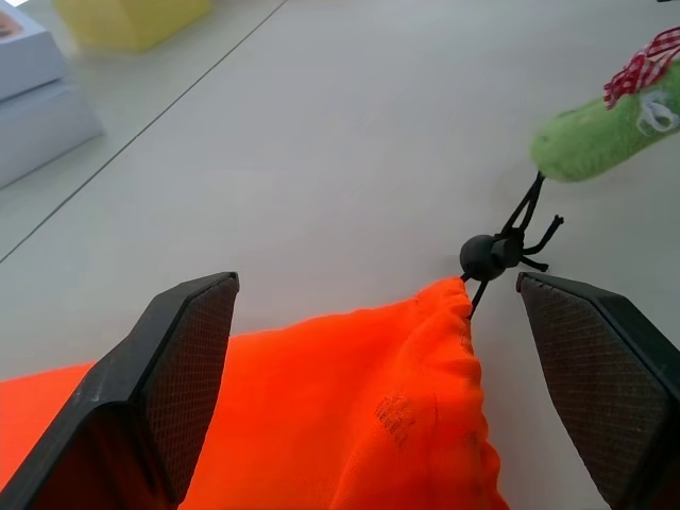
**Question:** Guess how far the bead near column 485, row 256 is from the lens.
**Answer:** 0.140 metres, roughly.

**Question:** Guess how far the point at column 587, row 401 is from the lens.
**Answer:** I'd say 0.076 metres.

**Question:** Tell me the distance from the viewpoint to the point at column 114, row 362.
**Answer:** Close to 0.061 metres.

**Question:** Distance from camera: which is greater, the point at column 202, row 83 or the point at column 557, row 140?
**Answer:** The point at column 202, row 83 is the farther one.

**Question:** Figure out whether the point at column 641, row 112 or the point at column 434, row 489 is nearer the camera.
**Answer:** The point at column 434, row 489, I think.

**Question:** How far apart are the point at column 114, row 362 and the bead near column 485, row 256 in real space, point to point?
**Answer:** Best guess: 0.114 metres.

